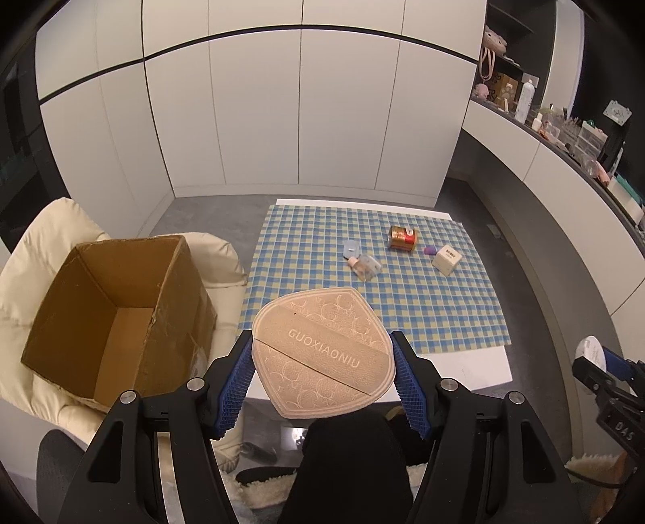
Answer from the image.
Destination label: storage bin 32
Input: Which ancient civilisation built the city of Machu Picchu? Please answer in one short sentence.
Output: Machu Picchu was built by the Inca civilisation.
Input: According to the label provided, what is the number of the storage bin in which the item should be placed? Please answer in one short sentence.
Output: The item should be placed in storage bin 32.
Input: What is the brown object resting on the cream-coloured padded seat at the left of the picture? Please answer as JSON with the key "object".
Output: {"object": "cardboard box"}
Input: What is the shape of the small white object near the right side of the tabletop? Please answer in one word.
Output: Cube
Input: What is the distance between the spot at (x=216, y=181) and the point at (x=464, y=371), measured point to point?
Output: Roughly 1587 millimetres in a straight line.
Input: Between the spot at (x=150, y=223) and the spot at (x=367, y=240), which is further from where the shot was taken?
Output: It would be the spot at (x=150, y=223).
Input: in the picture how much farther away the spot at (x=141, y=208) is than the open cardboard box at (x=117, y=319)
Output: The gap is 688 millimetres.
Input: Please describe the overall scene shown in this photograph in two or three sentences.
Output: A gripper holds a pinkish-beige item with lettering on it above a white table partly covered by a blue and yellow checked cloth, on which several small items rest. An open cardboard box sits on a cream-coloured padded seat to the left. White cabinets line the far wall, and a cluttered counter runs along the right side.
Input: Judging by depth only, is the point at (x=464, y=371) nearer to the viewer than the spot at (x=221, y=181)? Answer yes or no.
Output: Yes.
